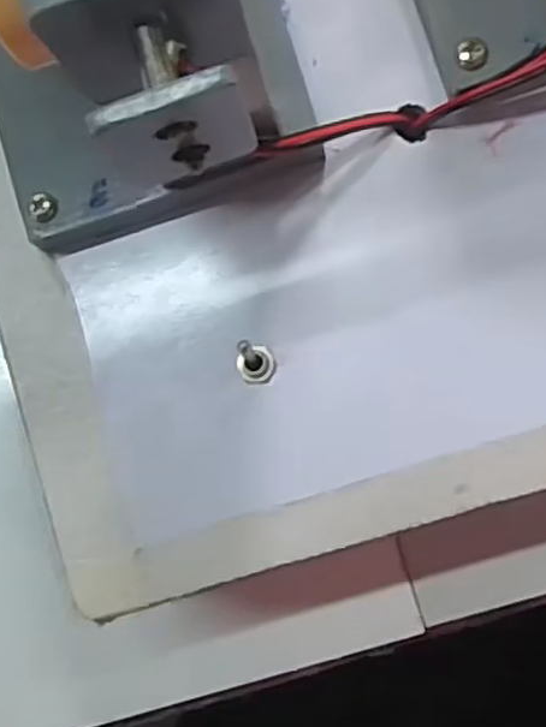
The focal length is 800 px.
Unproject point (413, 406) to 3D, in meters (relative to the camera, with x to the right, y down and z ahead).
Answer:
(0.031, 0.009, 0.174)

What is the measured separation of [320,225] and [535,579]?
12.8 cm

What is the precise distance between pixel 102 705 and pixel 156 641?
3.0 cm

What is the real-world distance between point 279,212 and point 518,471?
0.254 ft

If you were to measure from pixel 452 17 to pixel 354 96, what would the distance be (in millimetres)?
26

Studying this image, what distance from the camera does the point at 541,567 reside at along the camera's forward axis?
0.769ft

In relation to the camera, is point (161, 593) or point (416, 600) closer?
point (161, 593)

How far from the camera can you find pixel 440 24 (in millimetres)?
174

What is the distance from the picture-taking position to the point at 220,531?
0.174 meters

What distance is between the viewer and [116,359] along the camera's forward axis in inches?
7.10

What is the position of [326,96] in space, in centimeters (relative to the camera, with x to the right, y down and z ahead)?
(1.2, -6.0, 18.0)

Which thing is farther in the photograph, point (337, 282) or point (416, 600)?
point (416, 600)

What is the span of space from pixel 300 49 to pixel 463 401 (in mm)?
88

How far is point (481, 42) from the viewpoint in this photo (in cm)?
16.8

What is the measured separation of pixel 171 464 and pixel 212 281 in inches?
1.67

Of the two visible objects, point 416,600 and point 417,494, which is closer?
point 417,494

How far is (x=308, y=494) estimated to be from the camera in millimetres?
173

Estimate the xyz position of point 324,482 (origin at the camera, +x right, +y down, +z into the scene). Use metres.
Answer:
(0.011, 0.026, 0.173)

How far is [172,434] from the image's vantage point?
178 millimetres

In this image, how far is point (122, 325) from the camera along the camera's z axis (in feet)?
0.595

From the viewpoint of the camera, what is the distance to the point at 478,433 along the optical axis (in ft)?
0.563
